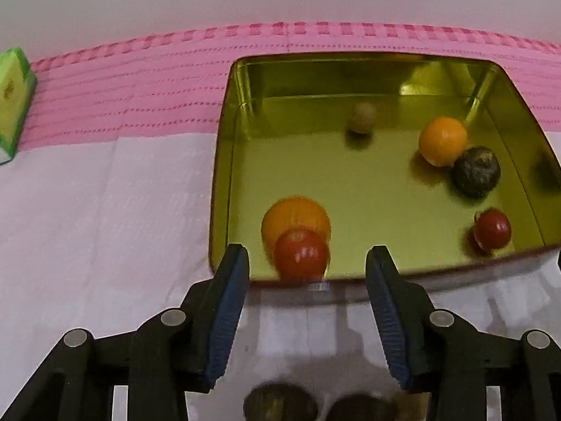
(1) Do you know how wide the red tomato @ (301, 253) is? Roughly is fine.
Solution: Looks like 3 centimeters.
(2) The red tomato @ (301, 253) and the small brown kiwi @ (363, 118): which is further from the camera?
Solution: The small brown kiwi is the farther one.
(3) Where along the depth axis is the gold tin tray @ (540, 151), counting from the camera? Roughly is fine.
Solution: Approximately 21 centimeters.
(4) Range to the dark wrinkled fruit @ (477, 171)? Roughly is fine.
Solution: It's 22 centimeters away.
